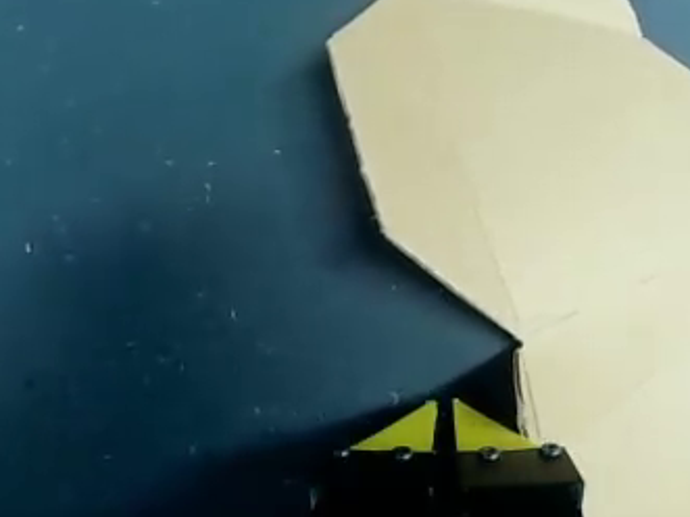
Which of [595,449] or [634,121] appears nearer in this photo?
[595,449]

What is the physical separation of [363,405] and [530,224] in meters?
0.08

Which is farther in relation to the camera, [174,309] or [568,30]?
[568,30]

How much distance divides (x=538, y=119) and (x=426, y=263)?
73 mm

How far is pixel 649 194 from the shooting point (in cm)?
15.1

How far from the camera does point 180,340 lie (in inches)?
4.11

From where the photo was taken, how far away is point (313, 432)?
0.11 metres

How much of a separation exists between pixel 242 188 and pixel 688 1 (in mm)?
449

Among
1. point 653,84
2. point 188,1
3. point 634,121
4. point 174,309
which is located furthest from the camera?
point 653,84

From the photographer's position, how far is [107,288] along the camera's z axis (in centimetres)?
10.3

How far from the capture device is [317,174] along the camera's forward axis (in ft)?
0.41

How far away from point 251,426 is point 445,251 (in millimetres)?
72

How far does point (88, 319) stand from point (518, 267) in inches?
4.86

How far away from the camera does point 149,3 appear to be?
0.13 metres

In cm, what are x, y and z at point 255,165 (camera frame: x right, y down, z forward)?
(-2.6, -2.6, 12.1)

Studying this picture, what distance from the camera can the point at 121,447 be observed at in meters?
0.09

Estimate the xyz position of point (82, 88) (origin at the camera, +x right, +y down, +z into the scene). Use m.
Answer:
(-0.086, -0.051, 0.113)

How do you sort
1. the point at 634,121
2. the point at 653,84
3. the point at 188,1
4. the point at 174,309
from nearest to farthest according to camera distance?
1. the point at 174,309
2. the point at 188,1
3. the point at 634,121
4. the point at 653,84

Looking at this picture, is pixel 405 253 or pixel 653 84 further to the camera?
pixel 653 84

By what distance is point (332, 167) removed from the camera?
0.417 ft

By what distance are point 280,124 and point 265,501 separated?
0.10m

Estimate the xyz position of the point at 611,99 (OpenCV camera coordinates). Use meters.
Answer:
(0.117, -0.073, 0.162)

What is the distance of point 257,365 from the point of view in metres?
0.11
